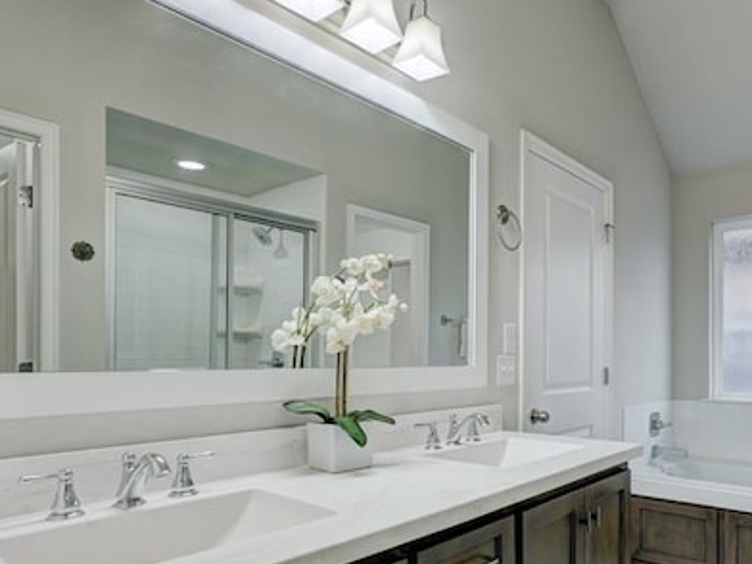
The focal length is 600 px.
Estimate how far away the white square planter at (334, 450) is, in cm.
145.1
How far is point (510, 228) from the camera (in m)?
2.346
